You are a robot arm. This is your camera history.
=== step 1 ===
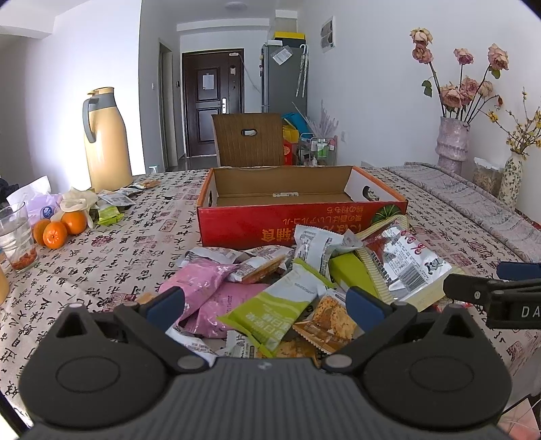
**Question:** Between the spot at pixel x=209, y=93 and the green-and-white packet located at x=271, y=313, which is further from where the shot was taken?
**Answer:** It's the spot at pixel x=209, y=93.

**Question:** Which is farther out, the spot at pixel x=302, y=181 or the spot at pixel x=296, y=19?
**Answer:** The farther one is the spot at pixel x=296, y=19.

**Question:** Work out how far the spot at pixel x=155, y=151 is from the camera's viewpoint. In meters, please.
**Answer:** 2.98 m, roughly.

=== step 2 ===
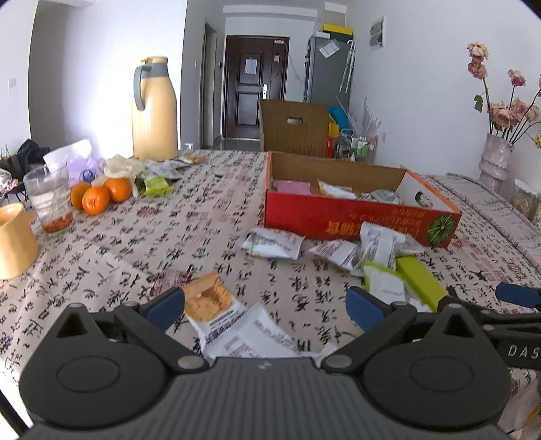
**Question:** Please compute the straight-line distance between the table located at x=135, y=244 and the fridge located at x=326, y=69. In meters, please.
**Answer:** It's about 3.18 m.

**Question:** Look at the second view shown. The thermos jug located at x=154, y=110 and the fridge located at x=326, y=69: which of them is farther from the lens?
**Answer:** That's the fridge.

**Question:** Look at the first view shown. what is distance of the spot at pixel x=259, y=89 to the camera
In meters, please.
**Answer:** Roughly 4.33 m.

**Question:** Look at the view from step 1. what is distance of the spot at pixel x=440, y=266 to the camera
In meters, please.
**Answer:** It's 0.21 m away.

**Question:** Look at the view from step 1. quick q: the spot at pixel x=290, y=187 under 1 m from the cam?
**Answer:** yes

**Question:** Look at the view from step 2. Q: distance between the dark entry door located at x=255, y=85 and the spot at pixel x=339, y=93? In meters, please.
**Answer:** Straight line: 2.12 m.

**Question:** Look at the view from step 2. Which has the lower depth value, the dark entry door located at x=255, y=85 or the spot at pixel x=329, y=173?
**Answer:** The spot at pixel x=329, y=173 is the nearer one.

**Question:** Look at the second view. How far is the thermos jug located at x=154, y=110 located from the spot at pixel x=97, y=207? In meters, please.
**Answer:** Looks like 0.36 m.

